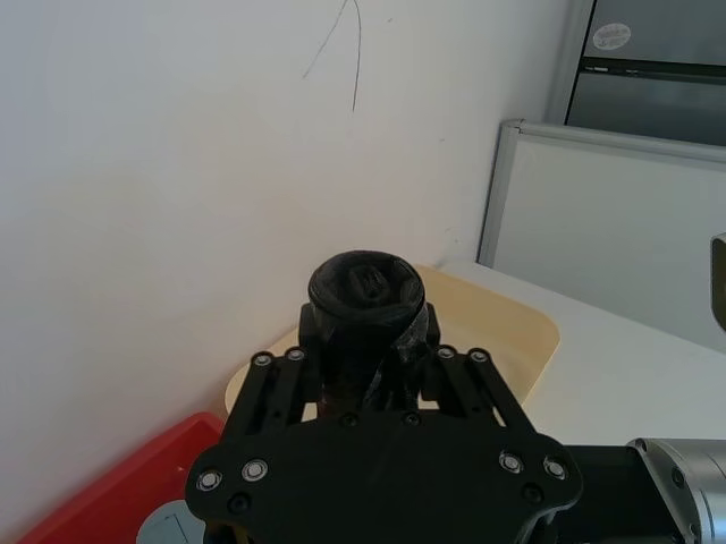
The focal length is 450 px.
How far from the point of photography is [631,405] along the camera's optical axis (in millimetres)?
589

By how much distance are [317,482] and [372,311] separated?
0.210 ft

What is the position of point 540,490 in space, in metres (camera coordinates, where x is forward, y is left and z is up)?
(0.091, -0.037, -0.044)

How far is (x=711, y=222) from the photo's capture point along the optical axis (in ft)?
2.544

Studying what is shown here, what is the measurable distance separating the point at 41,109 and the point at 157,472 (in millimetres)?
309

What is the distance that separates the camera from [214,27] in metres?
0.334

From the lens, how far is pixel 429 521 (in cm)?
8.3

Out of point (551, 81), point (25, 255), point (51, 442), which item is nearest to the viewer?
point (25, 255)

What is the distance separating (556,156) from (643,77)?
0.429m

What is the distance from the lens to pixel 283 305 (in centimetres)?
51.4

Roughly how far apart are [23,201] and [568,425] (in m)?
0.592

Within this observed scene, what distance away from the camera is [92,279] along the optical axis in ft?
1.062

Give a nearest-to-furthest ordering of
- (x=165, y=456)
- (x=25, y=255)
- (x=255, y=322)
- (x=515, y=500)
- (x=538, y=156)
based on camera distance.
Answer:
(x=515, y=500)
(x=25, y=255)
(x=165, y=456)
(x=255, y=322)
(x=538, y=156)

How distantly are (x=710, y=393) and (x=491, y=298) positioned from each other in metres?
0.332

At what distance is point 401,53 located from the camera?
1.744 feet

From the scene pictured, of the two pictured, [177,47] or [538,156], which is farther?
[538,156]

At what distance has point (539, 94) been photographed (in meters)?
1.036

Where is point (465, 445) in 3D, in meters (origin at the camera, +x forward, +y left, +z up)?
(0.100, -0.023, -0.039)

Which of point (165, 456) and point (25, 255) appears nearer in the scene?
point (25, 255)

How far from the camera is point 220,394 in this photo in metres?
0.478

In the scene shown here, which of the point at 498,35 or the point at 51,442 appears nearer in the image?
the point at 51,442

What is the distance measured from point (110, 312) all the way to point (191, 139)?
5.85 inches

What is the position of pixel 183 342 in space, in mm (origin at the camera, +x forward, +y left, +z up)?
(413, 166, -64)
